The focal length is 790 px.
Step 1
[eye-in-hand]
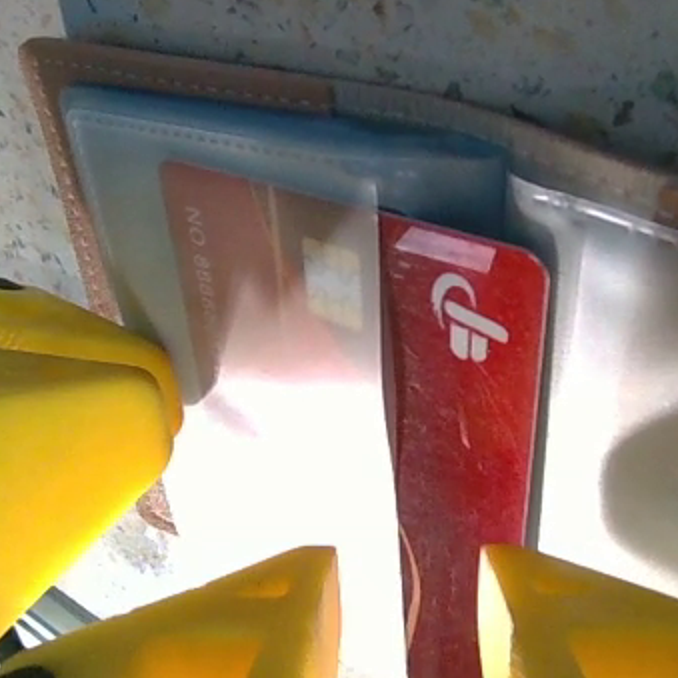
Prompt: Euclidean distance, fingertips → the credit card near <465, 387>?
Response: about 0.025 m

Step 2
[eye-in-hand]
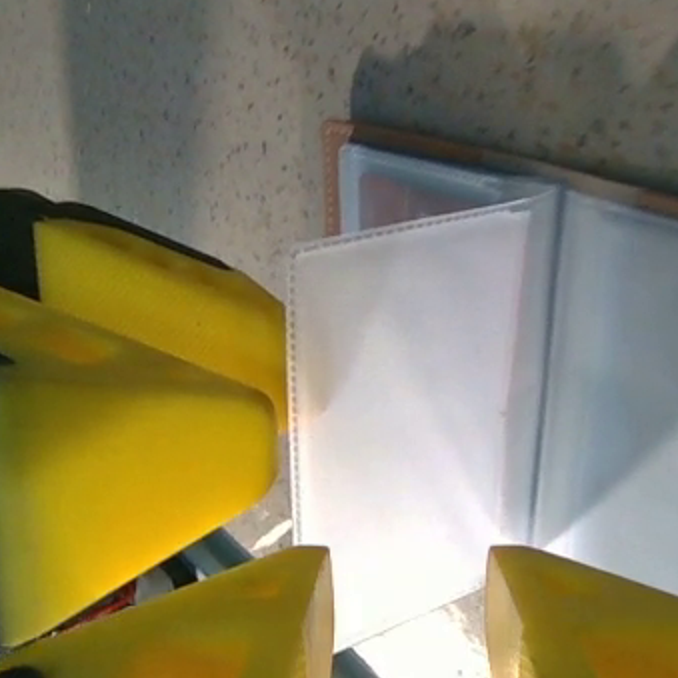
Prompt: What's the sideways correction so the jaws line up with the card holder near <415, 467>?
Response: 0.002 m right

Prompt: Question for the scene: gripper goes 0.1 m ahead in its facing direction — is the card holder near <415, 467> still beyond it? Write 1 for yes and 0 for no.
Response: 0

